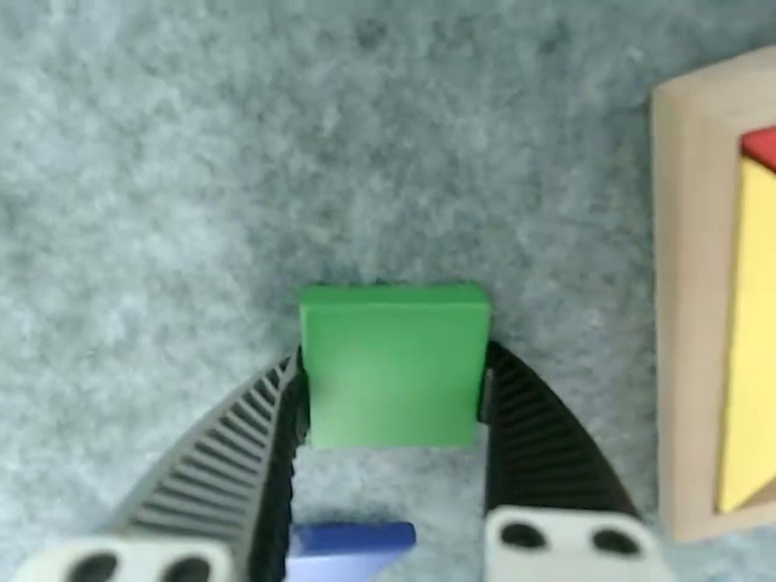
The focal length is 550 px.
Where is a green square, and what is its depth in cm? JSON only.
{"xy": [391, 387], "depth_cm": 11.2}
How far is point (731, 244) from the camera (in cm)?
9.5
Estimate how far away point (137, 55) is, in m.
0.084
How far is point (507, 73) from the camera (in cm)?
8.8
